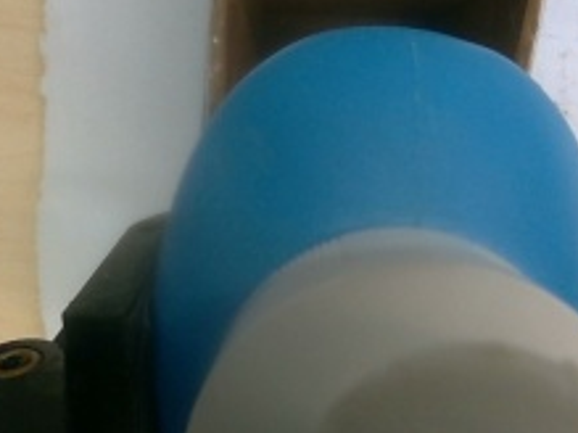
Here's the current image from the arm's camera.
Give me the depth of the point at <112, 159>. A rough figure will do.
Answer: Somewhere near 14 inches.
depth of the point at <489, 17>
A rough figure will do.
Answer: That's 8 inches.
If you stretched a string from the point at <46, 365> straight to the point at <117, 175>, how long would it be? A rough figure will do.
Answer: It comes to 12 inches.
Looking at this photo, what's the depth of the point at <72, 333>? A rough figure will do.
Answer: Roughly 3 inches from the viewpoint.
